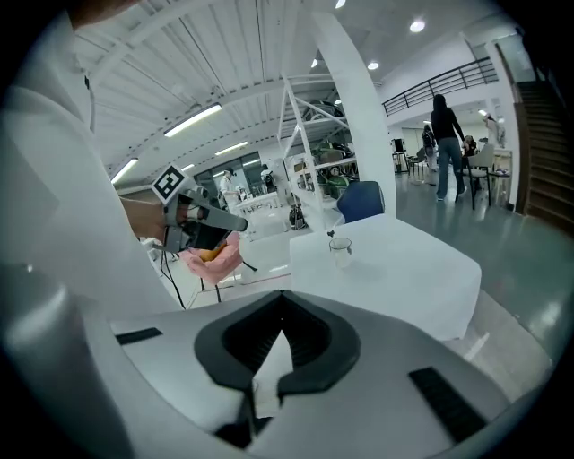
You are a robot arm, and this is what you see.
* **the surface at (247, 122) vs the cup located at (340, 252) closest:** cup located at (340, 252)
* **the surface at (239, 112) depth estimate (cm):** 267.0
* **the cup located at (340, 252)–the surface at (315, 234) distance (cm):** 35.3
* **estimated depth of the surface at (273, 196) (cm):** 251.4
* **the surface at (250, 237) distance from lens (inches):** 115.9
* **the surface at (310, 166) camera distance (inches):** 46.7
